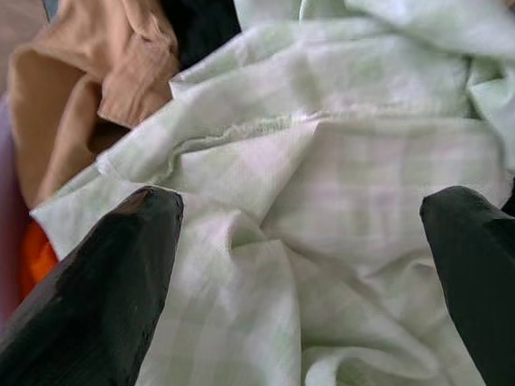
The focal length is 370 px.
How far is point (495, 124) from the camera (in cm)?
14.2
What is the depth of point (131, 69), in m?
0.16
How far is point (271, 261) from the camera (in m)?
0.14
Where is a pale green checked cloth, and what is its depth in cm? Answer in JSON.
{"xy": [303, 142], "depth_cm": 15.0}
